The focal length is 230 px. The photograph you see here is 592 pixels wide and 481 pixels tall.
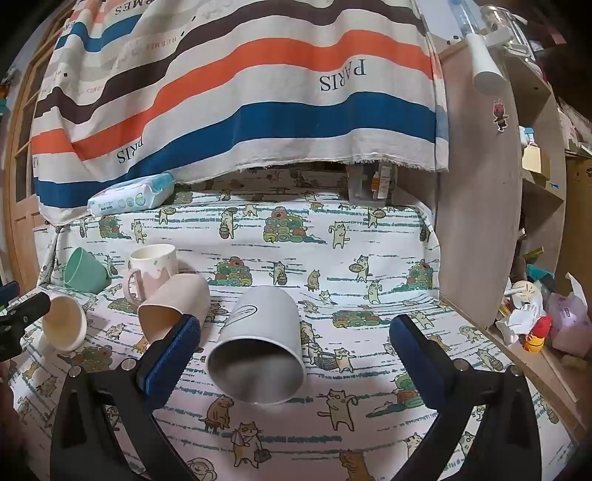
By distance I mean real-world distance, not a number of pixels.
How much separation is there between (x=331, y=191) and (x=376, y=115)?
22.0cm

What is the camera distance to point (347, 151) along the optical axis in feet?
1.178

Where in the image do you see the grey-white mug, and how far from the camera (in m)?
[259,348], 0.249 m

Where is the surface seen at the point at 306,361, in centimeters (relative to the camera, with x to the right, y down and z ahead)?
(1.1, 12.5, 23.3)

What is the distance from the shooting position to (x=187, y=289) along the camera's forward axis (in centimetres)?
26.3

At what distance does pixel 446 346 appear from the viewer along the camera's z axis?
0.237m

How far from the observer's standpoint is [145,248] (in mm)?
337

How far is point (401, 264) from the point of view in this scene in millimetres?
428

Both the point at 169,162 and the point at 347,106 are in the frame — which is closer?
the point at 347,106

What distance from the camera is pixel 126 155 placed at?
42.2 centimetres

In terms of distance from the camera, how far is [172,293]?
0.241 meters

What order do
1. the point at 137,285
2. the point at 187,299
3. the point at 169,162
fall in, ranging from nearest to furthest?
the point at 187,299 < the point at 137,285 < the point at 169,162

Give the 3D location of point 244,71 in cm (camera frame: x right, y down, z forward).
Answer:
(-8.8, -30.7, 29.6)

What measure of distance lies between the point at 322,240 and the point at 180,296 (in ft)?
0.849

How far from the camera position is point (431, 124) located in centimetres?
30.6

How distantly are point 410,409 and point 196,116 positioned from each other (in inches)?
21.88

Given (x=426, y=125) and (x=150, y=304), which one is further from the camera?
(x=426, y=125)

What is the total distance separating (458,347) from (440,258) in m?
0.206
